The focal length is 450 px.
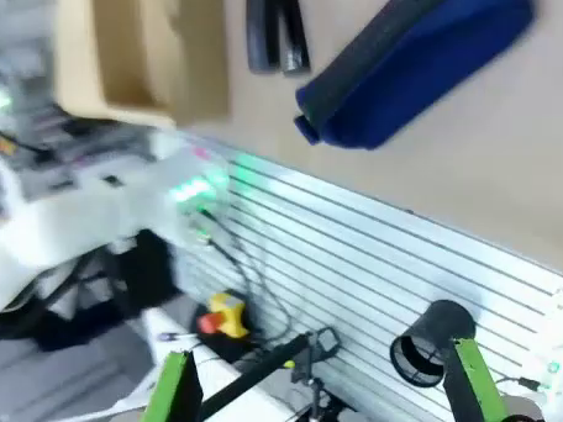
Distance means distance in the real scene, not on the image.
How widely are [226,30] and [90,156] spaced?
2.147 m

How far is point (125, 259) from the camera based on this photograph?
89.65 inches

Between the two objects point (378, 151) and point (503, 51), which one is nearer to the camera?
point (503, 51)

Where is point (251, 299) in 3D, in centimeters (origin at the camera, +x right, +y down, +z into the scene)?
(-6.2, 17.8, 89.8)

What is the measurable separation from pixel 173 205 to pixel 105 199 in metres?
0.130

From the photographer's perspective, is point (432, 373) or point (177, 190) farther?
point (177, 190)

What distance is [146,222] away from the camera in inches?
31.62

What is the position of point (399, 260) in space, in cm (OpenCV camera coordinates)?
(16.7, 7.0, 62.1)

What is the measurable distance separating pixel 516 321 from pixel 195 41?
51.8 centimetres

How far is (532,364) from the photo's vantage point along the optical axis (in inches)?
19.11

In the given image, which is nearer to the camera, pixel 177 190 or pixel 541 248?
pixel 541 248

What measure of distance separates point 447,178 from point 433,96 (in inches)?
2.95

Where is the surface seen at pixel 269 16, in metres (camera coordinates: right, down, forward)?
(-0.012, -0.185, 0.401)

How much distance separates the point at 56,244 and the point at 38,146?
6.026ft

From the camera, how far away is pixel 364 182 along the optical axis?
442 millimetres

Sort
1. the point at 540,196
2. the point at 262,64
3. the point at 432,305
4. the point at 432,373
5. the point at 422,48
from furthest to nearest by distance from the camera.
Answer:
the point at 432,305 → the point at 432,373 → the point at 262,64 → the point at 540,196 → the point at 422,48

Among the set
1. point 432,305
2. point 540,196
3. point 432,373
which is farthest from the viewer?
point 432,305

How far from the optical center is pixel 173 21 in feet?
1.498

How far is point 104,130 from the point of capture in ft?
8.073

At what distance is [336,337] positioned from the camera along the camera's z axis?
75.9cm

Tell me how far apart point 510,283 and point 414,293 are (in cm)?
15.1

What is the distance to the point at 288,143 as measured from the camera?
0.499 meters

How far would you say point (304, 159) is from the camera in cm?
49.0
